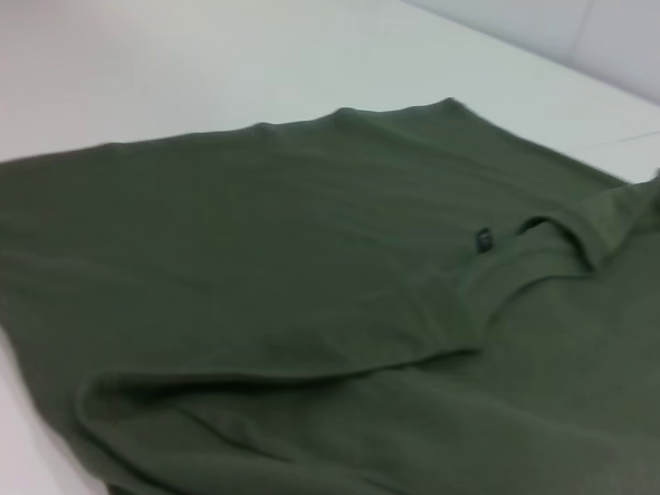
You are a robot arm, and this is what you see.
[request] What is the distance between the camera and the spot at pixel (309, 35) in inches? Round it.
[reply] The camera is 35 in from the spot at pixel (309, 35).
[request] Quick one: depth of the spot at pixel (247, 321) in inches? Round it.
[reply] Maybe 14 in.
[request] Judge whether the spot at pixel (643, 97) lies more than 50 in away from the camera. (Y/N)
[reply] N
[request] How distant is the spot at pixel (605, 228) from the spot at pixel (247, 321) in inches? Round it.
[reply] I'd say 12 in.
